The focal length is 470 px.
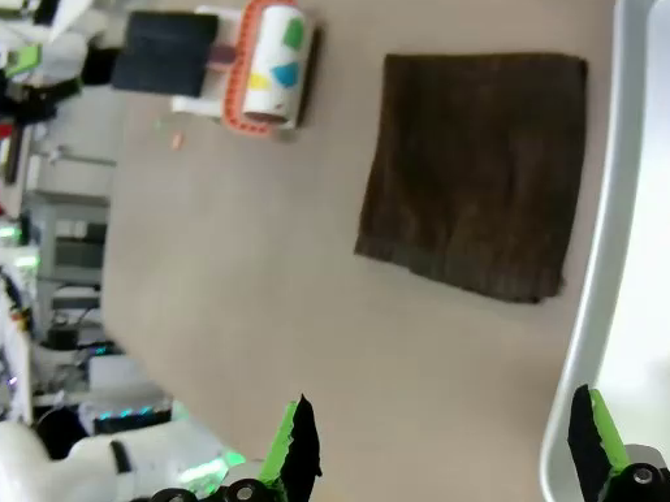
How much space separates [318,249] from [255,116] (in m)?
0.129

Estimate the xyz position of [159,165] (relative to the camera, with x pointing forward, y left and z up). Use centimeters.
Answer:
(63.9, 25.0, 12.2)

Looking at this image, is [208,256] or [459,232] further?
[208,256]

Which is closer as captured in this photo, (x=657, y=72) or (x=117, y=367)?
(x=657, y=72)

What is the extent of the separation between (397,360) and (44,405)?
214.7 cm

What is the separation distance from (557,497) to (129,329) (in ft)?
2.107

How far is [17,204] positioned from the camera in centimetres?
161.2

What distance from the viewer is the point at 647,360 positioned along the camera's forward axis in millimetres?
222

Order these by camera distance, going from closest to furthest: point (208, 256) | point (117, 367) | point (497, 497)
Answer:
point (497, 497)
point (208, 256)
point (117, 367)

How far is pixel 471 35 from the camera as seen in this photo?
315 mm

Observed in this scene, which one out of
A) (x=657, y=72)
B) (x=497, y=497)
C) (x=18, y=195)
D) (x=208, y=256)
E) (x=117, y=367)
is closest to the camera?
(x=657, y=72)

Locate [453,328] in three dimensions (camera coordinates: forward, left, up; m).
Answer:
(0.313, -0.080, -0.052)

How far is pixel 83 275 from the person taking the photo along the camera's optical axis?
195.2 centimetres

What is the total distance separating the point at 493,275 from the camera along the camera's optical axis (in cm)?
28.4

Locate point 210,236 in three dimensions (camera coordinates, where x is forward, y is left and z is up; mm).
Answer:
(529, 142, 18)

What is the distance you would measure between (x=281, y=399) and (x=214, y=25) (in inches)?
13.75

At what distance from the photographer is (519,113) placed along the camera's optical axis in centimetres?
28.0

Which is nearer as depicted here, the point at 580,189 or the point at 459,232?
the point at 580,189

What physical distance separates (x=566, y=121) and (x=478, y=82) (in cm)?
7.1

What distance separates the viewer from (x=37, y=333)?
1.781 m

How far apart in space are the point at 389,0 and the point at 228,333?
36.4cm

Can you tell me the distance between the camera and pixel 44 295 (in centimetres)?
176.7

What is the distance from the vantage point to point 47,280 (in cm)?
176.6
